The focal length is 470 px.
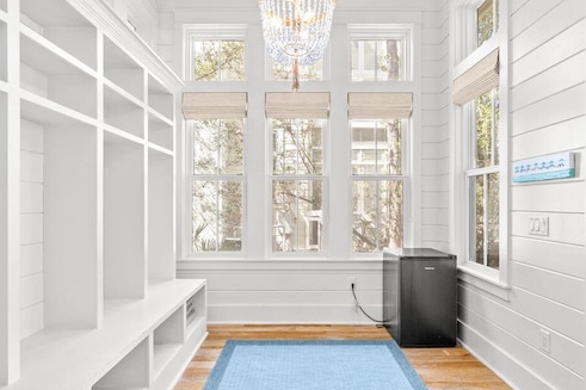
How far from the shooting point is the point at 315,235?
4.53 metres

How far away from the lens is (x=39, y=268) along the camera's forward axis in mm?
2434

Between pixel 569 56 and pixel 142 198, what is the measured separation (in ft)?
8.44

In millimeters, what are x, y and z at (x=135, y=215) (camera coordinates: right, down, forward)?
(-1020, 132, 3046)

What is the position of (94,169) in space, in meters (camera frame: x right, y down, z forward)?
(-0.99, -0.12, 2.37)

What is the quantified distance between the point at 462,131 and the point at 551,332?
194cm

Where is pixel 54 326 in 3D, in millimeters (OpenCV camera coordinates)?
(-1189, 655, 2336)

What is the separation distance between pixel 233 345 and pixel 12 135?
101 inches

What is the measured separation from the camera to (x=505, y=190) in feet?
9.97

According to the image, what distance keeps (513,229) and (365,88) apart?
205 centimetres

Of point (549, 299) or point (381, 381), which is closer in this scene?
point (549, 299)

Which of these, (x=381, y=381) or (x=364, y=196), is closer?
(x=381, y=381)

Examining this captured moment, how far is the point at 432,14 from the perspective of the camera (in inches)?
175

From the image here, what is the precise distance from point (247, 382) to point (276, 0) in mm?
2373

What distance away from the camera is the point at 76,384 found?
64.8 inches

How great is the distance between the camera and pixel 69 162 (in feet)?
7.79

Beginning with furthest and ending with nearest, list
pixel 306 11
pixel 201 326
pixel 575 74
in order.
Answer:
pixel 201 326 → pixel 306 11 → pixel 575 74

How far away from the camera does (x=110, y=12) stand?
7.99ft

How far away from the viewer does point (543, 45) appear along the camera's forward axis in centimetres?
263

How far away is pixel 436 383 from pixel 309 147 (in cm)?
240

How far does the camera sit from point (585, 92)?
2.23m

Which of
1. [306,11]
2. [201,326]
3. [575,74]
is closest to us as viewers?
[575,74]

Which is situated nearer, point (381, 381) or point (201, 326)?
point (381, 381)
